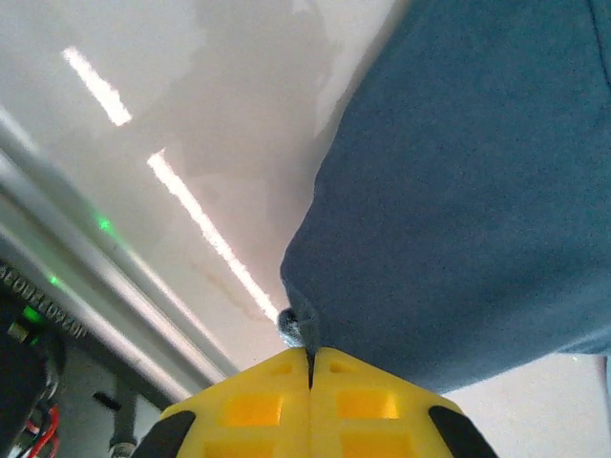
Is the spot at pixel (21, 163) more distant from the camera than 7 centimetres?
yep
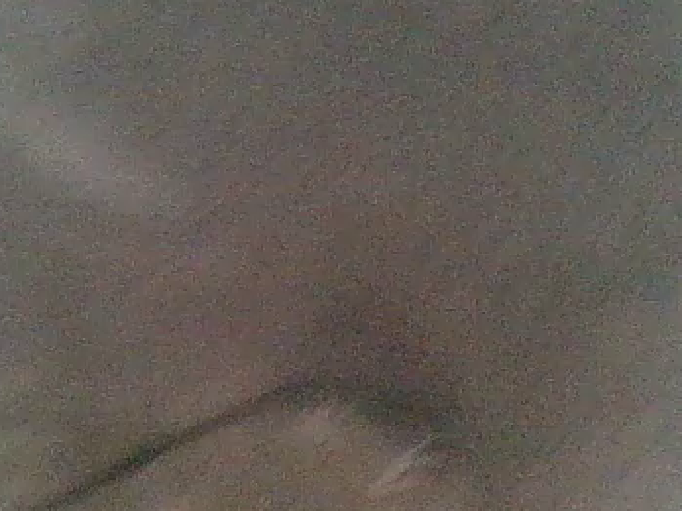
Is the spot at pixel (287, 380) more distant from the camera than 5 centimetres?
yep
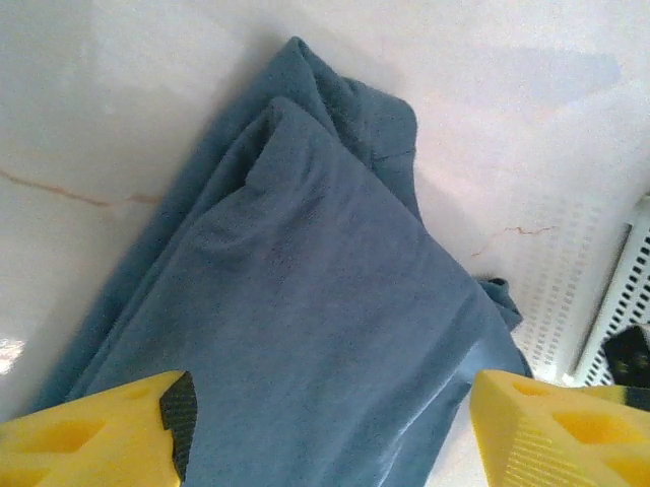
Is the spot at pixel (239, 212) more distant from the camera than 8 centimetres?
yep
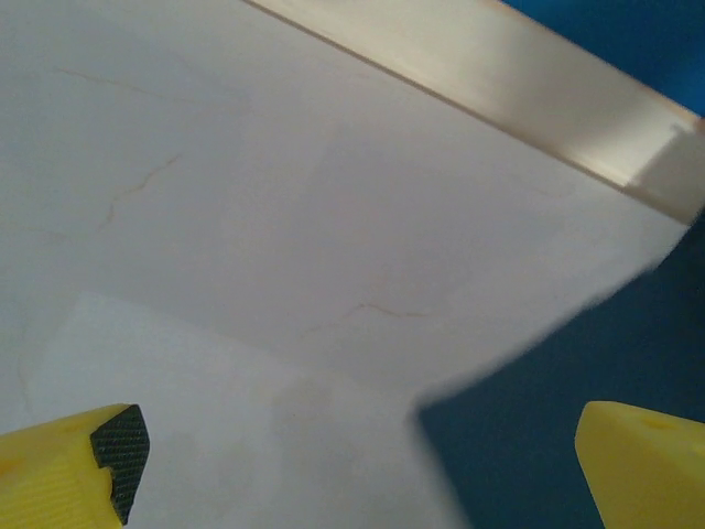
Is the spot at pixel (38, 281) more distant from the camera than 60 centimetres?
nope
